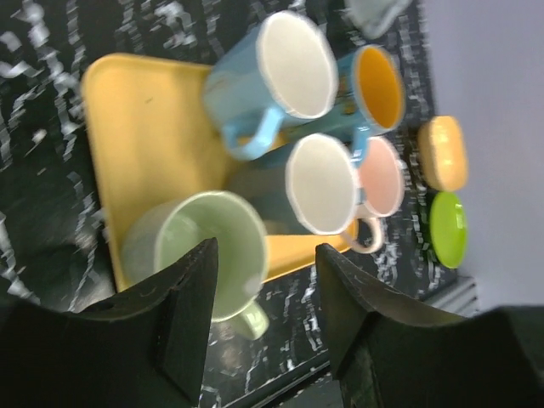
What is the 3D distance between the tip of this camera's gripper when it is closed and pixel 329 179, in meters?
0.144

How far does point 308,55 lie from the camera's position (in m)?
0.269

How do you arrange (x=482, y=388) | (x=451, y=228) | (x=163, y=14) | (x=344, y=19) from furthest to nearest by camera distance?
(x=451, y=228)
(x=344, y=19)
(x=163, y=14)
(x=482, y=388)

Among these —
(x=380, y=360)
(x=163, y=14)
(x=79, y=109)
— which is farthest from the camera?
(x=163, y=14)

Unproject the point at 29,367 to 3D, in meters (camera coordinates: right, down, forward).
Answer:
(-0.028, 0.018, 0.037)

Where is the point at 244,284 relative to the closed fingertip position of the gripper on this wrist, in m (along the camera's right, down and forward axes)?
(-0.020, 0.038, 0.098)

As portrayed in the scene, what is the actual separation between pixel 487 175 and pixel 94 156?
28.74 inches

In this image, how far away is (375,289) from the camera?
3.58 inches

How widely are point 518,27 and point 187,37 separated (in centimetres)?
65.3

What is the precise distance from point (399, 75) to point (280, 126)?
431 mm

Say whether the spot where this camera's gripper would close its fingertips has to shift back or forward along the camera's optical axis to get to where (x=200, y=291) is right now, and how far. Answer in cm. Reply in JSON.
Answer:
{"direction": "back", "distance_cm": 4.1}

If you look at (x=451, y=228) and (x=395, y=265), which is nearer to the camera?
(x=395, y=265)

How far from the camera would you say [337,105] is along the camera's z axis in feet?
1.032

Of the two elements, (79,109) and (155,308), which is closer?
(155,308)

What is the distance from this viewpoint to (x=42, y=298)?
0.231m

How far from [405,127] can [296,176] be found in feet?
1.367

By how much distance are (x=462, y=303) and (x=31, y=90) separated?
78.2cm

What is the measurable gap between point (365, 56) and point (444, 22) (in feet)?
1.793

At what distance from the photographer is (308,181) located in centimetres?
26.8

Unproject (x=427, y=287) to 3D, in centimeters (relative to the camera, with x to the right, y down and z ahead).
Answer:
(27.7, 14.5, 59.4)

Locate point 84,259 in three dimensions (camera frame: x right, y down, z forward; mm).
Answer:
(-143, 40, 250)

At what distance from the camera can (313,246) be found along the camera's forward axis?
0.406 metres

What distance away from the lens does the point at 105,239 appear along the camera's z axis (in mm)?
260

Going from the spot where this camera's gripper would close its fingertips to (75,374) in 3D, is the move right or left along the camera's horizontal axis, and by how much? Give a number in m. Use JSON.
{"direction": "left", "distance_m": 0.026}

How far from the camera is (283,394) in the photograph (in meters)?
0.363

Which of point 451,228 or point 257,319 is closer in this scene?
point 257,319

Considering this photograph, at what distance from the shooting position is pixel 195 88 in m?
0.321
